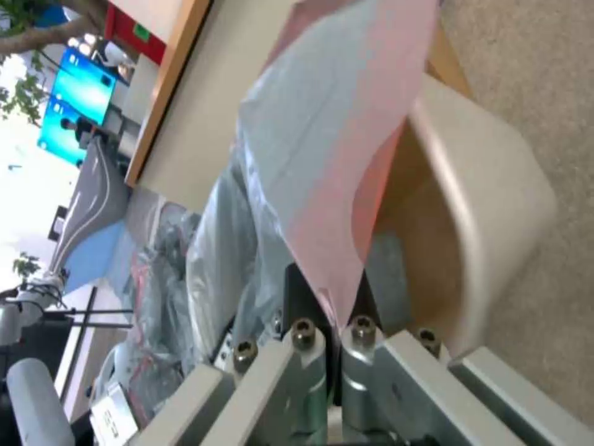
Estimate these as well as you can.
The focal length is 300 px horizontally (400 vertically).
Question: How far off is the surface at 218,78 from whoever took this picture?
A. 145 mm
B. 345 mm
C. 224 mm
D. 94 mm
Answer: B.

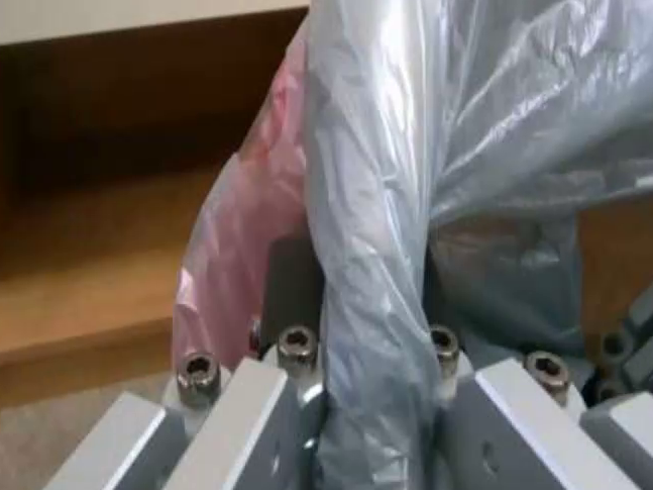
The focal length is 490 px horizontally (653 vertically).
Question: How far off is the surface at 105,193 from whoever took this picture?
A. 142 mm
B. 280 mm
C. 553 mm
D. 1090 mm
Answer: C.

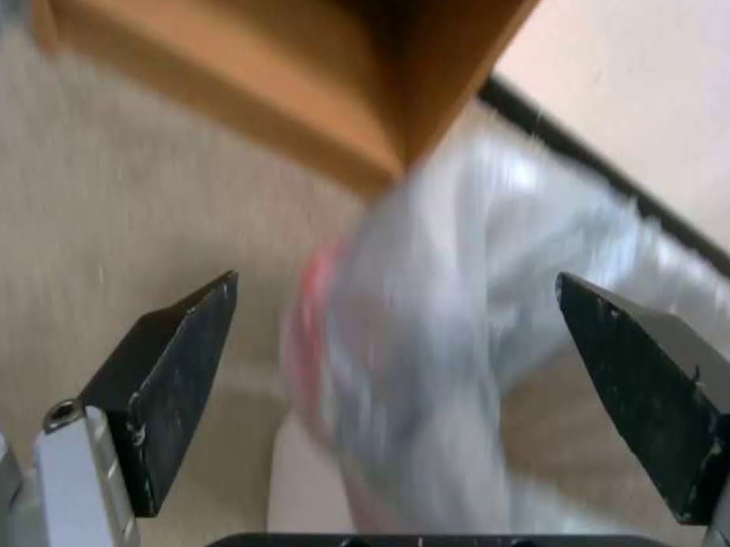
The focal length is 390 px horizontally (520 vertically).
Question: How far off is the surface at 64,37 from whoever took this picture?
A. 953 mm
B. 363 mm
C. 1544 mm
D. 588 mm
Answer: B.

